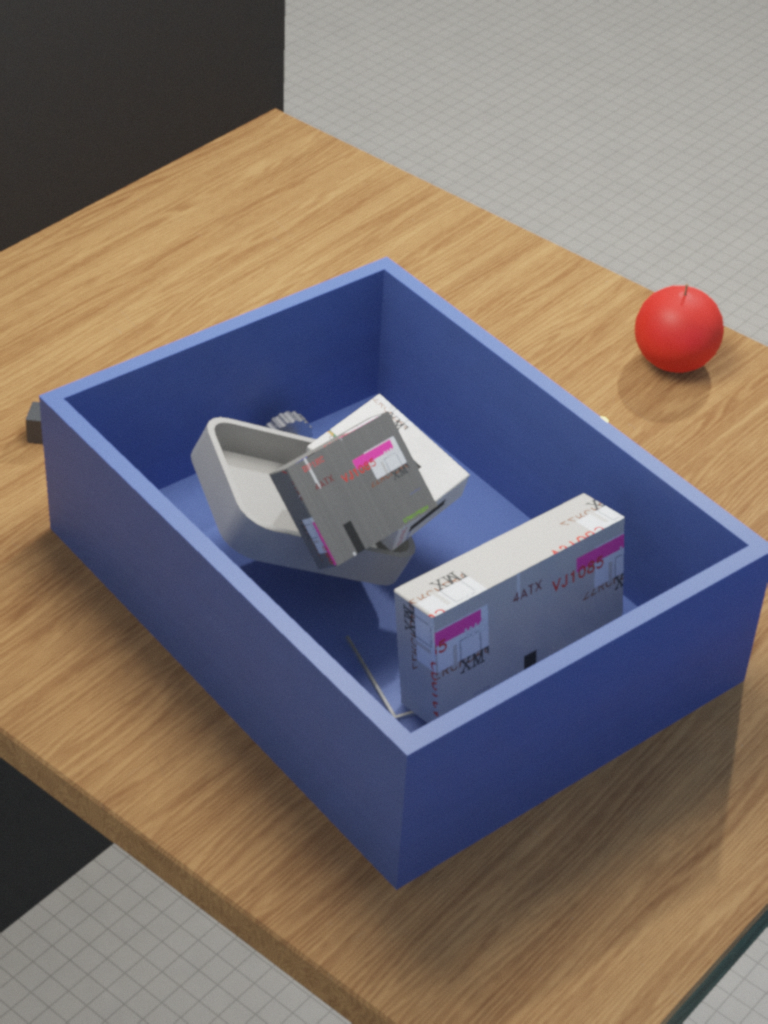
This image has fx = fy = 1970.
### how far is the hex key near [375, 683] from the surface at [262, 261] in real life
approx 0.51 metres

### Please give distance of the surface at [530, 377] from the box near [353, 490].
roughly 0.18 metres

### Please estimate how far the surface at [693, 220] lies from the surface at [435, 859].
Roughly 2.33 metres in a straight line.

